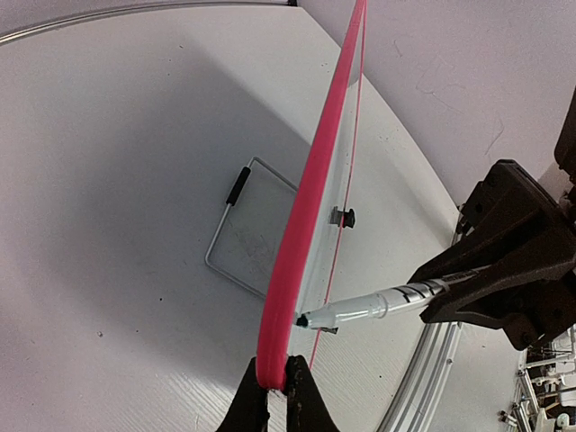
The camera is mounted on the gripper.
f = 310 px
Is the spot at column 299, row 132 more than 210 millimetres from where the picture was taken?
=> Yep
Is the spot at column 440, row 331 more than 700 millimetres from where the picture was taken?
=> Nope
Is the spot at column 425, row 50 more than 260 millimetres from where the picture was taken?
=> Yep
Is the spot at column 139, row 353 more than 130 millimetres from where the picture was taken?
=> Yep
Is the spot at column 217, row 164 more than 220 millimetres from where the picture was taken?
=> Yep
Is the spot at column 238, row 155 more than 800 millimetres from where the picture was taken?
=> Nope
